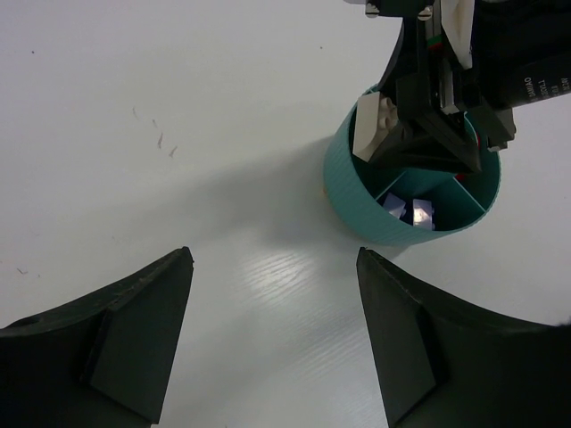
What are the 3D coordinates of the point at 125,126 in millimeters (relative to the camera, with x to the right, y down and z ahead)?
(-165, -89, 350)

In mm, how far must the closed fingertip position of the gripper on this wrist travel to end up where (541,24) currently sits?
158

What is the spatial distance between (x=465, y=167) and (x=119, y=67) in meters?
0.349

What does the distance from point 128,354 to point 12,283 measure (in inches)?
10.83

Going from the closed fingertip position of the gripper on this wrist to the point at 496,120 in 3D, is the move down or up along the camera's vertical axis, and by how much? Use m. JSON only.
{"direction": "up", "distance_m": 0.069}

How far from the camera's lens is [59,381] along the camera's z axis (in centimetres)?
6.4

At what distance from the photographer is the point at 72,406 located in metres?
0.069

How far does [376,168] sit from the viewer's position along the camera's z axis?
27.6 cm

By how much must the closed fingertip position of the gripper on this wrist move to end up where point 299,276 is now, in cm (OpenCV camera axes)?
(1.7, 4.3, 19.4)

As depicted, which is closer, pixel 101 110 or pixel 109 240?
pixel 109 240

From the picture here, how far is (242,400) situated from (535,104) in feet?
1.722

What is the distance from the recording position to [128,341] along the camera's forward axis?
0.092 meters

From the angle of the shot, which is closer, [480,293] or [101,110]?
[101,110]

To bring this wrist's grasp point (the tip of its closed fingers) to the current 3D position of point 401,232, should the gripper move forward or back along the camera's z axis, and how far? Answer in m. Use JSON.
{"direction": "forward", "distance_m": 0.148}

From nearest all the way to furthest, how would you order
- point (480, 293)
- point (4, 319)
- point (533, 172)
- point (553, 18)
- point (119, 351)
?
point (119, 351), point (553, 18), point (4, 319), point (480, 293), point (533, 172)

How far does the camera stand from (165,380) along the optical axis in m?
0.119

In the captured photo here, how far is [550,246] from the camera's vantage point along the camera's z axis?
41.5 centimetres

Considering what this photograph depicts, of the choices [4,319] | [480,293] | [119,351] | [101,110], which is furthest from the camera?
[480,293]

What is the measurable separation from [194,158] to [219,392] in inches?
8.72

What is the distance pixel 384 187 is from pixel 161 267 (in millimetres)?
236

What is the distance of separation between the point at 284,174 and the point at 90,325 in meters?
0.306

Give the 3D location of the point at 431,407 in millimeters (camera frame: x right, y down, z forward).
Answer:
(32, 43, 77)

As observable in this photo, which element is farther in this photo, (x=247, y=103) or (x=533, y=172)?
(x=533, y=172)

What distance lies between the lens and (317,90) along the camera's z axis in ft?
1.346

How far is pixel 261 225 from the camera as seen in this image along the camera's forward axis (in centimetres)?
35.0

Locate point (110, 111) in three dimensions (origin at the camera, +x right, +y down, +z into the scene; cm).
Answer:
(-18.1, -10.4, 35.1)

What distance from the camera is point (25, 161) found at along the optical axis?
0.320 metres
